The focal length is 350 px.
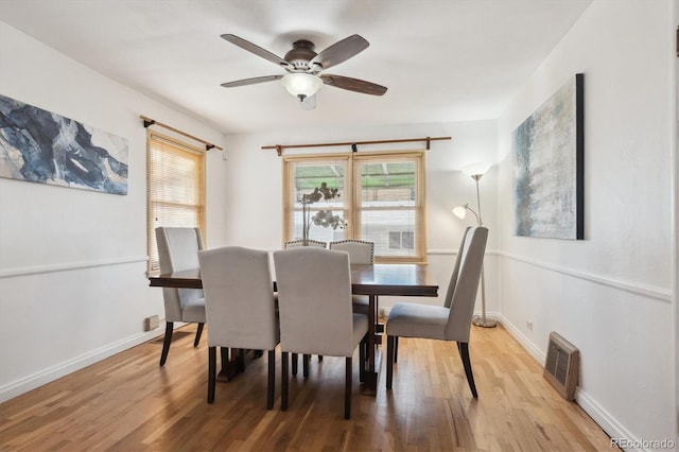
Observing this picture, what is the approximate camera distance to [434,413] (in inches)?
83.0

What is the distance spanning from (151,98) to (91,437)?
3.03 m

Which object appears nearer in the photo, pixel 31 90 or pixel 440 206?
pixel 31 90

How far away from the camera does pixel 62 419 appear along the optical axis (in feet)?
6.77

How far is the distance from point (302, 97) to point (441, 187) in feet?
8.27

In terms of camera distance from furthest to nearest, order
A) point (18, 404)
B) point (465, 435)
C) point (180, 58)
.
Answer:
point (180, 58) → point (18, 404) → point (465, 435)

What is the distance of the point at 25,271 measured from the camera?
2432 millimetres

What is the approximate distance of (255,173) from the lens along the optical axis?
4961 mm

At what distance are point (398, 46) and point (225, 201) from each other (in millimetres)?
3339

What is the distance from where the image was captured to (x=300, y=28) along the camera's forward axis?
2295 mm

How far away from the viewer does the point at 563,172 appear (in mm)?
2387

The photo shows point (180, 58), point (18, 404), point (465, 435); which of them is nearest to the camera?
point (465, 435)

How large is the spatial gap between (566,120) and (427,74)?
120cm

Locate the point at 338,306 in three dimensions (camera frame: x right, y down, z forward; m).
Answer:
(0.00, 0.46, 2.03)

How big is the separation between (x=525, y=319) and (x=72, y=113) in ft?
13.9

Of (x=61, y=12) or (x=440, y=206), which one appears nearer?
(x=61, y=12)

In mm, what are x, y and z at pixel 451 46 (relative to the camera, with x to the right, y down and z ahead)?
(809, -1300, 2566)

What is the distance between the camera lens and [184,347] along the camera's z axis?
10.8 ft

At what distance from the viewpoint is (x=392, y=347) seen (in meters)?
2.41

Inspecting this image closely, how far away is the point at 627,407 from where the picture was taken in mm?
1747

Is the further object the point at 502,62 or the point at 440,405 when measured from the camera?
the point at 502,62

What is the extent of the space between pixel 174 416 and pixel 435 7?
2.86 m

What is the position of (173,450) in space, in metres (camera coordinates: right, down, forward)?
(-0.82, 1.11, 1.76)
